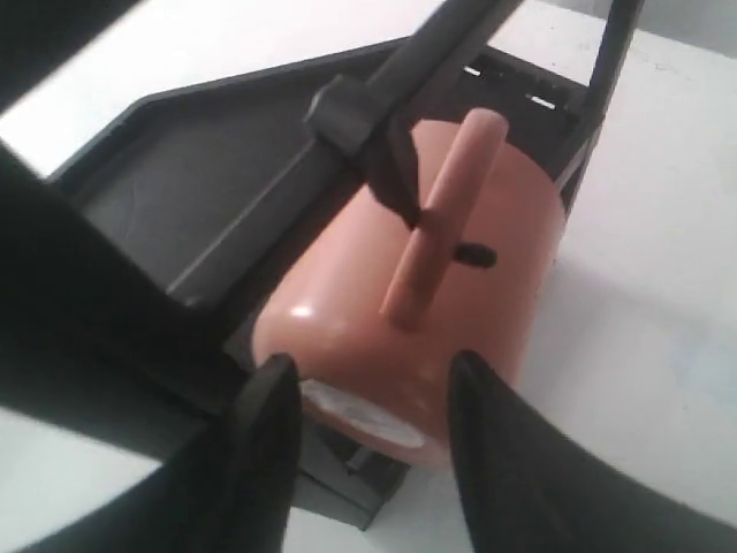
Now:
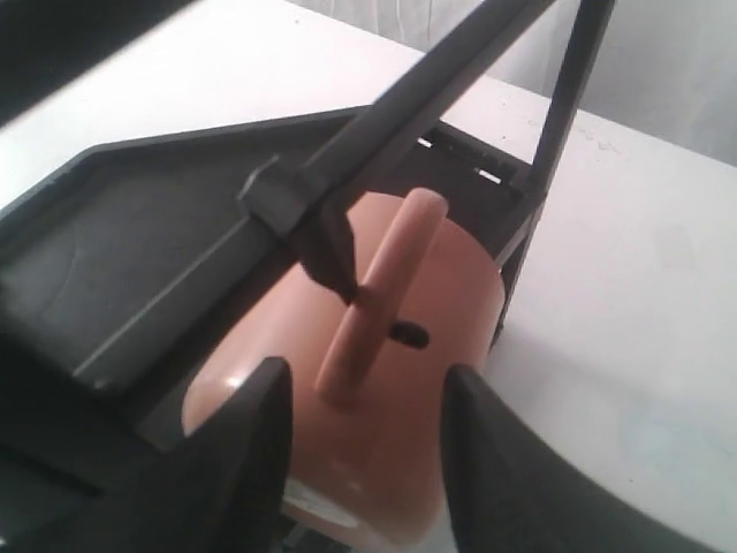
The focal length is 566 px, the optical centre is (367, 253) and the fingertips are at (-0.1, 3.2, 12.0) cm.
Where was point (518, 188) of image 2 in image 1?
[574, 112]
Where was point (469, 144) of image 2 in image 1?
[520, 69]
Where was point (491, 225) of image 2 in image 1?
[547, 150]
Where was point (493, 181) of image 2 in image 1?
[547, 107]
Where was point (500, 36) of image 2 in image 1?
out of view
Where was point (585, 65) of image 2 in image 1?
out of view
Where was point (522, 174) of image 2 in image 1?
[578, 97]
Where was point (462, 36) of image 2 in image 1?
out of view
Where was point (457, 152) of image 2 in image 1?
[508, 79]
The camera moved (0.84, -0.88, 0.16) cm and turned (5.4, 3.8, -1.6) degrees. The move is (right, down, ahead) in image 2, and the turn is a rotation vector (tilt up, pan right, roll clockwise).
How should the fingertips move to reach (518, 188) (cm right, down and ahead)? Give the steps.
In image 1: (574, 112)
Lens distortion: small, but the point shifts too little to triangulate reliably
Depth by eye ≈ 30.2 cm
Right of the camera = (x − centre x) × depth ÷ focal length = (518 − 367) × 30.2 ÷ 566 = 8.1 cm
Down from the camera = (y − centre y) × depth ÷ focal length = (188 − 253) × 30.2 ÷ 566 = -3.5 cm
Offset = (right, down, depth) − fingertips = (8.1, -3.5, 30.2) − (-0.1, 3.2, 12.0) = (8.2, -6.7, 18.2) cm
Would the fingertips close on that exact spot? no
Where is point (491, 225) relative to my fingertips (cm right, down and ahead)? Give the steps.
In image 1: (547, 150)
Lens distortion: small
Without the rotation = (547, 150) rotated by (-5.4, -3.8, 1.6) degrees = (507, 210)
Shift in x = 507 − 491 = 16 px
Pixels from centre = 507 − 367 = 140 px
Depth = (focal length × move right − pixels from centre × move ahead) ÷ shift = (566 × 0.84 − 140 × 0.16) ÷ 16 = (475.44 − 22.4) ÷ 16 = 453.04 ÷ 16 = 28.3 cm
Right of the camera = (x − centre x) × depth ÷ focal length = (491 − 367) × 28.3 ÷ 566 = 6.2 cm
Down from the camera = (y − centre y) × depth ÷ focal length = (225 − 253) × 28.3 ÷ 566 = -1.4 cm
Offset = (right, down, depth) − fingertips = (6.2, -1.4, 28.3) − (-0.1, 3.2, 12.0) = (6.3, -4.6, 16.3) cm
Would the fingertips close on that exact spot? no
